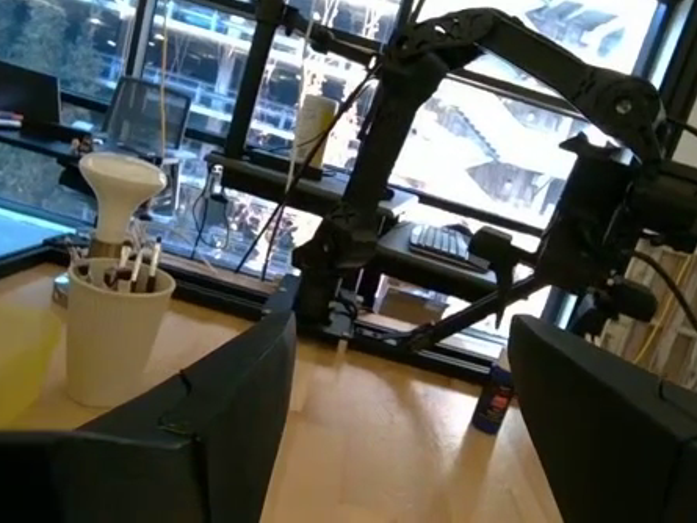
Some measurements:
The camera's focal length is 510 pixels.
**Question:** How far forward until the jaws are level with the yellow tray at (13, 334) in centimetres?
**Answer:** 25.0

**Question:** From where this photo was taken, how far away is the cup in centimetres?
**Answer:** 39.5

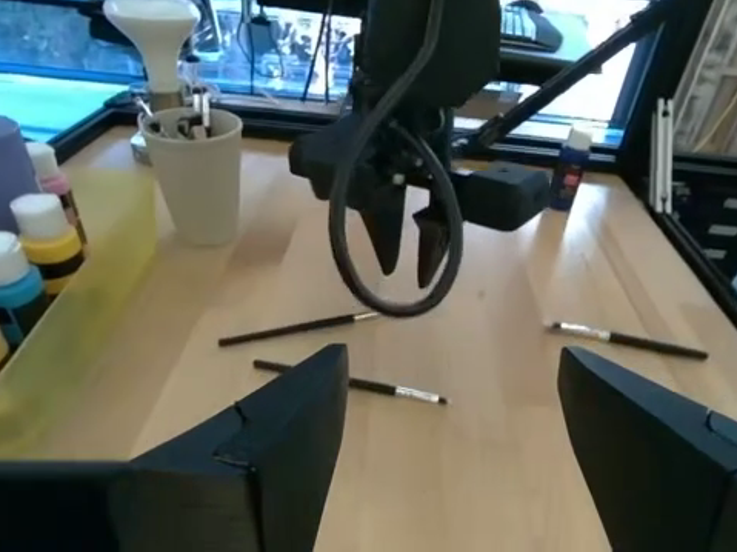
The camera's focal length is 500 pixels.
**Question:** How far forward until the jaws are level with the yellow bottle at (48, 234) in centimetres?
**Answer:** 21.2

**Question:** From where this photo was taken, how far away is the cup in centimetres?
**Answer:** 41.5

